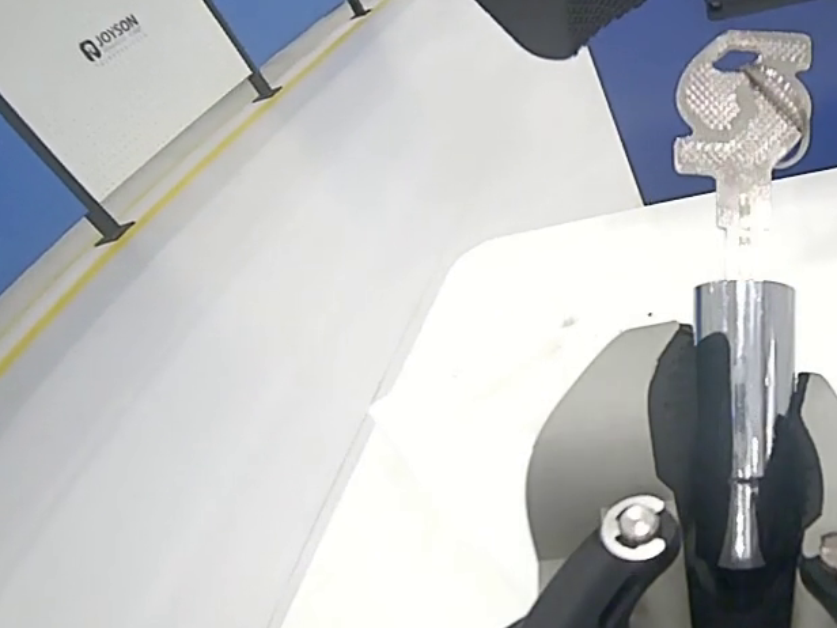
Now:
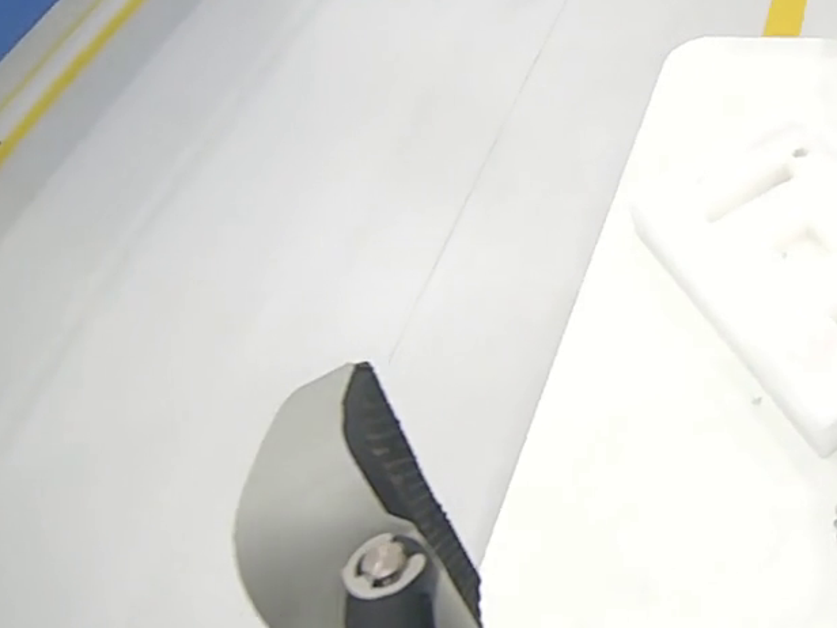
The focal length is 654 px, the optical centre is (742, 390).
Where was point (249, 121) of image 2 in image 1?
[130, 425]
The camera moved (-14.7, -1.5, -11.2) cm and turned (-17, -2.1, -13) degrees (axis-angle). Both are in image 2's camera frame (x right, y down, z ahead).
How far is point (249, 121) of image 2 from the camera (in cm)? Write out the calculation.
In image 1: (130, 425)
Lens distortion: too large to triangulate
Depth by eye ≈ 179.4 cm
